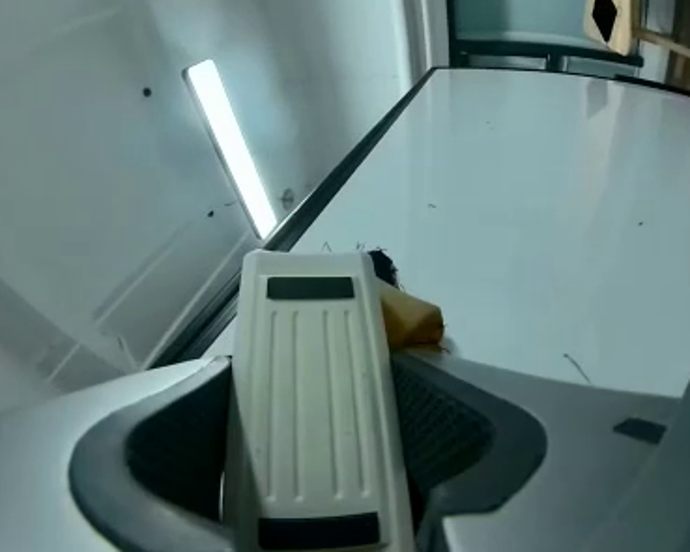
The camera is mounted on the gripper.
I want to know how far the spot at pixel <100, 77> is from the camera. [centimeters] Answer: 99
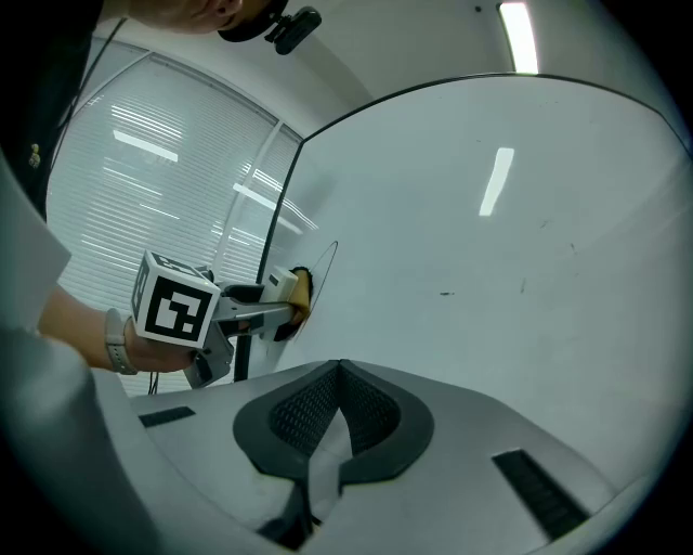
I want to know how far the spot at pixel <257, 308> is from the camera. [centimeters] Answer: 18
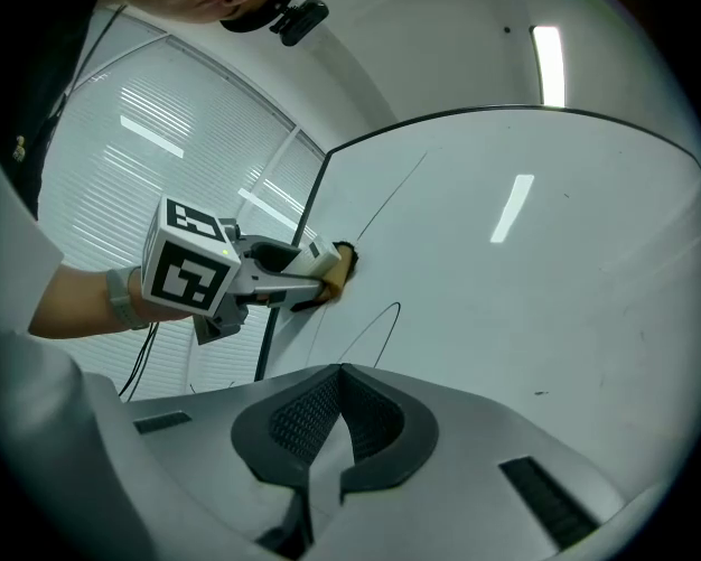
I want to know how far the spot at pixel <227, 187> is from the camera. [centimeters] Answer: 60
